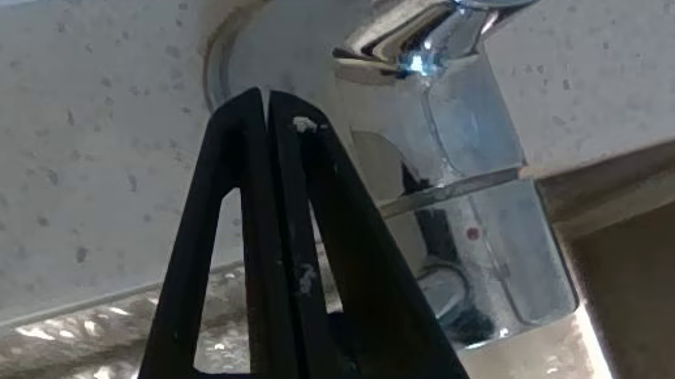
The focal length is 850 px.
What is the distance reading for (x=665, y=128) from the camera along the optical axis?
0.34 metres

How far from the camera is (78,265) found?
0.812 ft

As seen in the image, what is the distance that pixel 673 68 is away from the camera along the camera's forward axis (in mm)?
351

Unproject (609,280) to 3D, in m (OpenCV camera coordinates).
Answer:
(0.140, 0.047, 0.474)

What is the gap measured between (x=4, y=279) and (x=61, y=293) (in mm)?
18

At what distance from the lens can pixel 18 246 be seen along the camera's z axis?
243 mm

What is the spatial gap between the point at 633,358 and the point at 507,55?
0.22 metres

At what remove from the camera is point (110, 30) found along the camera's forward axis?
0.871ft

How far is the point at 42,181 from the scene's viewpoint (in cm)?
25.0

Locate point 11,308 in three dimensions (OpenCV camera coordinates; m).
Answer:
(-0.096, 0.035, 0.238)

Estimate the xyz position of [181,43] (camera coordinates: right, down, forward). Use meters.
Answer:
(-0.052, -0.048, 0.272)

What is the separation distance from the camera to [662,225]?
0.43 metres

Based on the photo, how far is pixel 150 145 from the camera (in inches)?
10.30

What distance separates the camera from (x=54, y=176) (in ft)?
0.83
